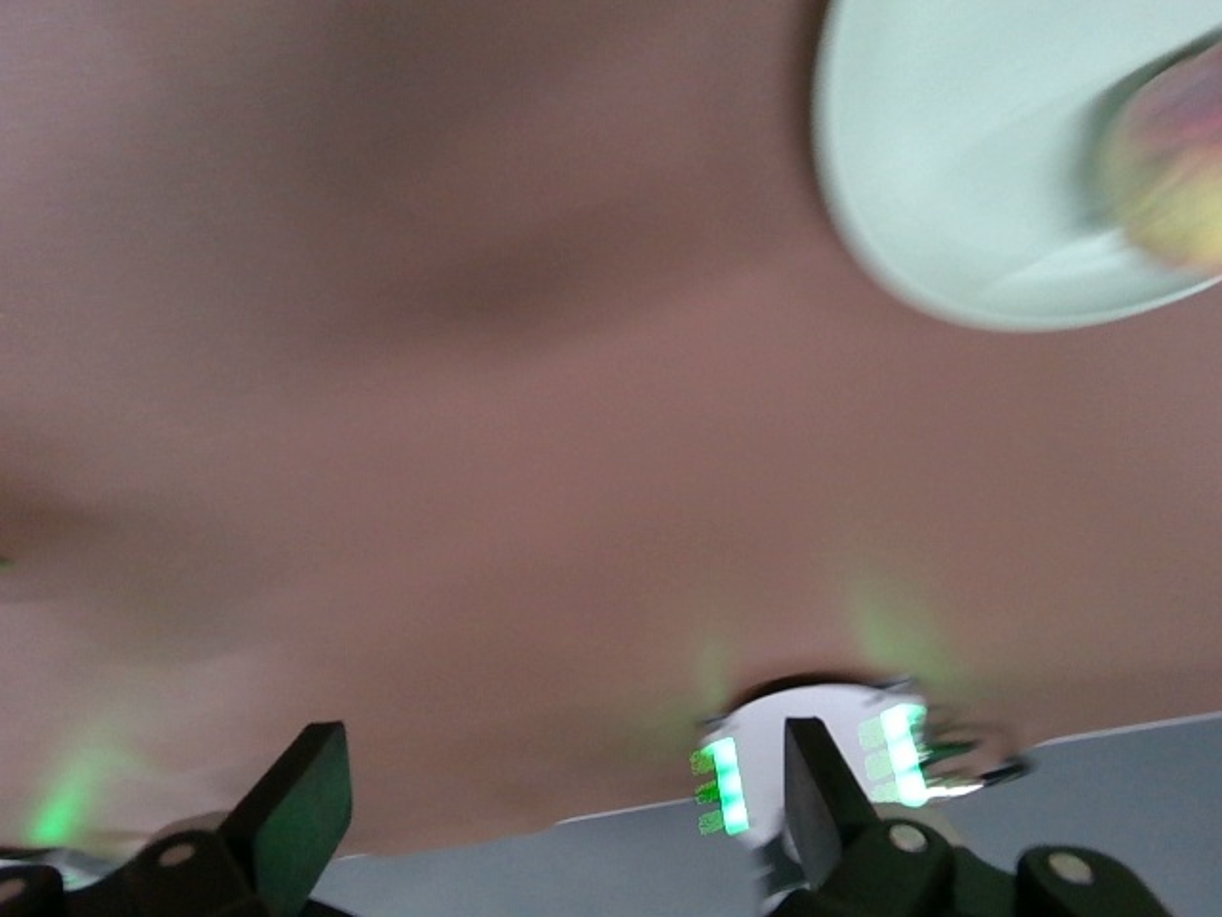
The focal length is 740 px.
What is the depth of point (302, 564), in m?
0.480
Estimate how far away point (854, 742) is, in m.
0.584
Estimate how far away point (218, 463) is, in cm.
40.9
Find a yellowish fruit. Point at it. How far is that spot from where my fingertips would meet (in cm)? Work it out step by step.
Where the fingertips would meet: pixel (567, 730), depth ≈ 16.4 cm
Yellowish fruit: pixel (1169, 172), depth ≈ 23.5 cm
Forward = object depth - fingertip depth = 23.5 - 16.4 = 7.1 cm
Right of the fingertips ≈ 18.9 cm
Down from the fingertips ≈ -15.3 cm
Straight-line distance = sqrt(forward^2 + right^2 + down^2) = sqrt(7.1^2 + 18.9^2 + (-15.3)^2) = 25.3 cm
